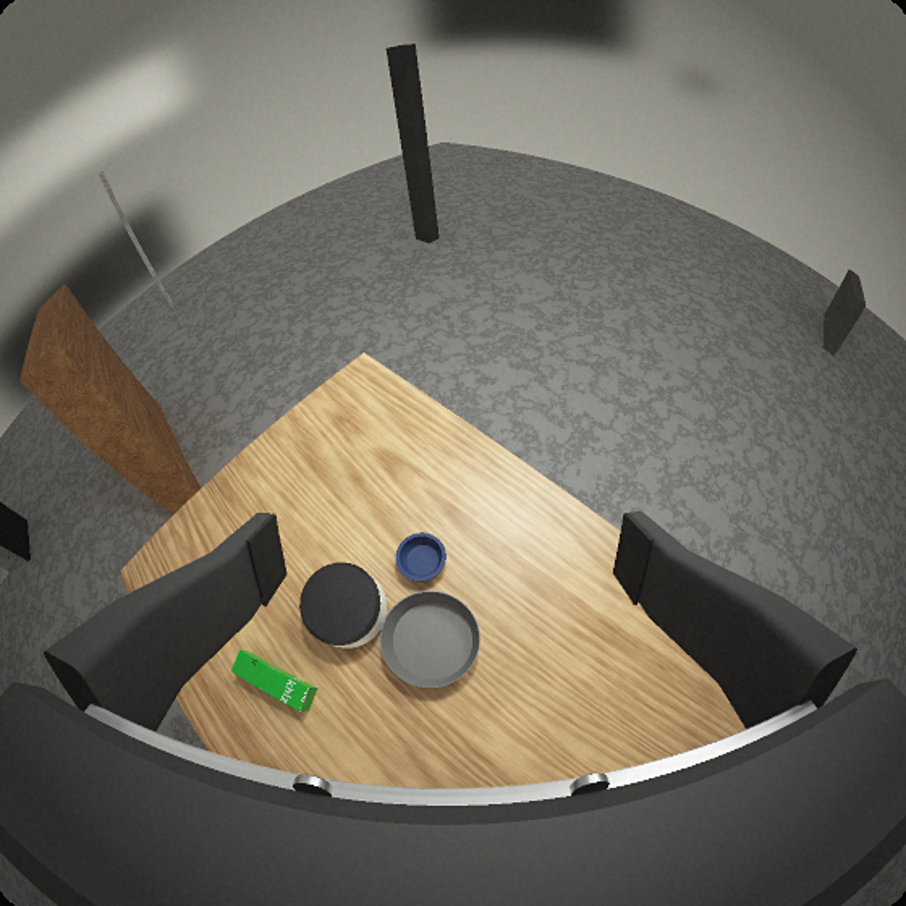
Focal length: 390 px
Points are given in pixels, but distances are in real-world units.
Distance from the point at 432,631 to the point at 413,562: 3.0 inches
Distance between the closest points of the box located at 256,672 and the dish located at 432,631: 3.2 inches
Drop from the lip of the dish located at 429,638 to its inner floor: 0.8 inches
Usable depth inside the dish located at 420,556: 0.5 inches
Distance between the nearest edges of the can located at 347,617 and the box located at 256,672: 1.9 inches
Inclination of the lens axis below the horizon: 57°
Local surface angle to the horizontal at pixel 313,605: 0°
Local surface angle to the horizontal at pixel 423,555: 1°
